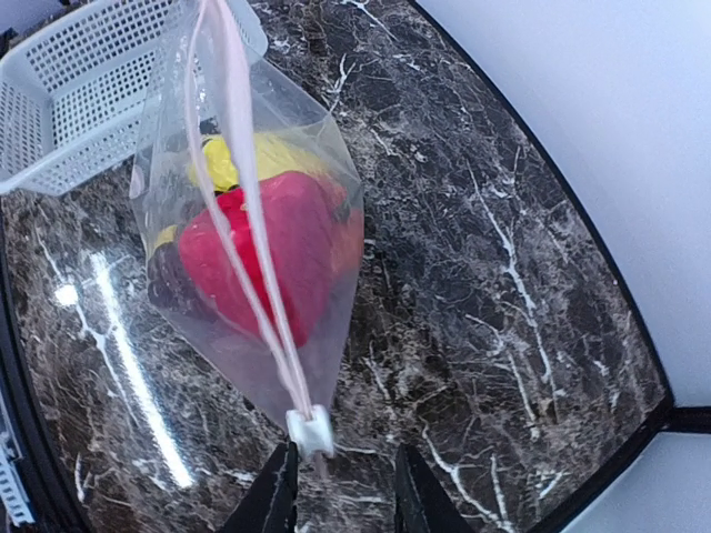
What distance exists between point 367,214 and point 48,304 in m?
0.387

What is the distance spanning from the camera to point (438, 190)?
1.403 ft

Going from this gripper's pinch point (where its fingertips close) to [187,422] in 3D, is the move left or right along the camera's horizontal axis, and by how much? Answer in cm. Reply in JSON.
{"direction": "left", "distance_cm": 15.7}

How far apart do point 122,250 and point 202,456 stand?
23.7cm

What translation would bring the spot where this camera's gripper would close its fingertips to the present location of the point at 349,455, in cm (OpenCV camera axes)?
(0.4, 13.2, 24.7)

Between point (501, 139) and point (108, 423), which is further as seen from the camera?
point (501, 139)

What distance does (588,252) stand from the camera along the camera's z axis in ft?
1.397

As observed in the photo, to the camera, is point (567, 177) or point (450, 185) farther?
point (567, 177)

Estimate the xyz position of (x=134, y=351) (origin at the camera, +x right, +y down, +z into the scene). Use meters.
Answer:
(-0.218, 0.087, 0.348)

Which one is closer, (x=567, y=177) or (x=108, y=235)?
(x=108, y=235)

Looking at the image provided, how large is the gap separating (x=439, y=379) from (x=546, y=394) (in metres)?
0.134

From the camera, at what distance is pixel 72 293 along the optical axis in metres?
0.356

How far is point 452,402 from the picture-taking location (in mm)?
363

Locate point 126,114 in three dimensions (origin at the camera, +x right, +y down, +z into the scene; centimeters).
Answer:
(-21.5, -15.0, 31.2)

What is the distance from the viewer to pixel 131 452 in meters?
0.318

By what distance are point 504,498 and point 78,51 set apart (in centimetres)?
79.4

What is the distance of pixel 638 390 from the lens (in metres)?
0.381

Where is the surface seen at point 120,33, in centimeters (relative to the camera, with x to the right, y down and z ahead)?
(-32.8, -34.2, 41.7)

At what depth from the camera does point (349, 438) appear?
346 millimetres

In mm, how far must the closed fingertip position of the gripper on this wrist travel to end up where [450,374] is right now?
303

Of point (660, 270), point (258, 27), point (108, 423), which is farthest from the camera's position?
point (660, 270)

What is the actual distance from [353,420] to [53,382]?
1.099ft

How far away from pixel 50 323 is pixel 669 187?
727mm

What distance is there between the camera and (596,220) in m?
0.448

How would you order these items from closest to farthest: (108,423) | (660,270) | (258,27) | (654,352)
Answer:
(108,423), (258,27), (660,270), (654,352)

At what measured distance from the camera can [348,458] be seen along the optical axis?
1.115 feet

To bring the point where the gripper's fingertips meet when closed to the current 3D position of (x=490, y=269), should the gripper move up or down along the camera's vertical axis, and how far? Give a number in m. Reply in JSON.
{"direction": "up", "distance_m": 0.050}
